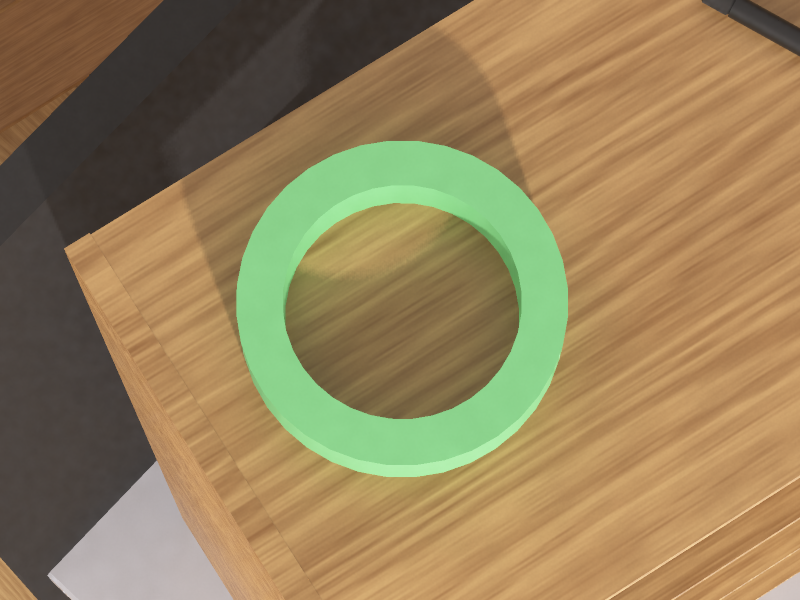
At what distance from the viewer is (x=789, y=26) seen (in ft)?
3.554

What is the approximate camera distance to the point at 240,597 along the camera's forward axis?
151.9cm

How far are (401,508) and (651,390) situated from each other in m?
0.089

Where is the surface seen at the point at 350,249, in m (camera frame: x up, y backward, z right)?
(0.016, -1.075, -0.016)

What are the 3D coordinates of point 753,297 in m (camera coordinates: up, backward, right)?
(0.001, -1.072, 0.115)

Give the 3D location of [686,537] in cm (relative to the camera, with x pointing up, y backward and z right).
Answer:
(-7.6, -105.6, 9.2)

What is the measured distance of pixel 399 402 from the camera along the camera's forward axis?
1065mm

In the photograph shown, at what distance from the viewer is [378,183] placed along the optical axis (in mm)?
1055

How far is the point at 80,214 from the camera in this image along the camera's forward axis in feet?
3.904

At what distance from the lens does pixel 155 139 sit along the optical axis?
3.930 ft

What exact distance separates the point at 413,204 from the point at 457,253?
0.022m

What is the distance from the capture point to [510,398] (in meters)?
1.041

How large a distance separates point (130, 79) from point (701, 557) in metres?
0.293

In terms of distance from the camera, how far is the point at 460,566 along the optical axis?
1054 mm

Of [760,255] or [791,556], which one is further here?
[791,556]

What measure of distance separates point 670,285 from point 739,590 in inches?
23.84

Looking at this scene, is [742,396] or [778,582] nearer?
[742,396]

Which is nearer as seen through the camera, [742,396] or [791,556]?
[742,396]

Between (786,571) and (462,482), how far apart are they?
626mm

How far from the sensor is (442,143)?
1083 millimetres
